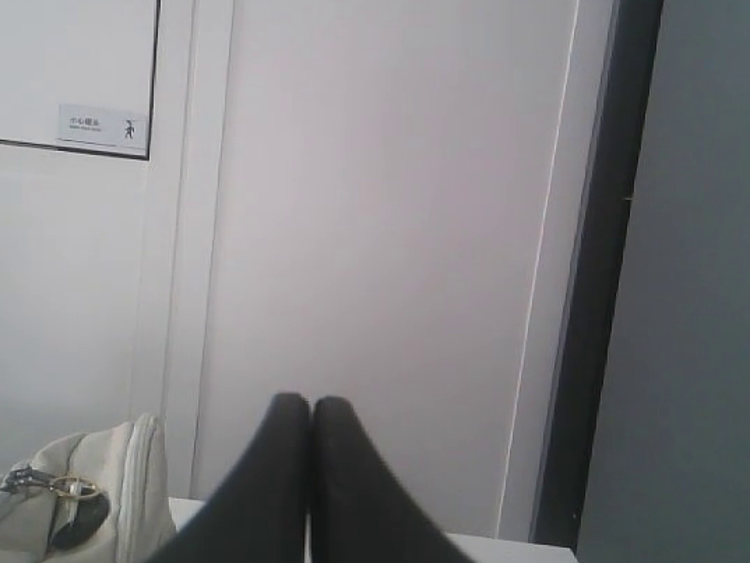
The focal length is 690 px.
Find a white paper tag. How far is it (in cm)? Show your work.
Pixel: (97, 129)
Endpoints: (58, 124), (147, 134)
Size in the image = √((147 − 58)² + (134 − 124)²) = 90 px
Actual size ≈ 14.7 cm
Depth = focal length × actual size ÷ size in the image = 690 × 14.7 ÷ 90 = 112.7 cm
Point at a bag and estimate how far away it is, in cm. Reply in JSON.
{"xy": [41, 537], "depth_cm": 38.9}
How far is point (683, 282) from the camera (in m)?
0.82
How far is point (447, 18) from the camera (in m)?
1.05
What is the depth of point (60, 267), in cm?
114.7
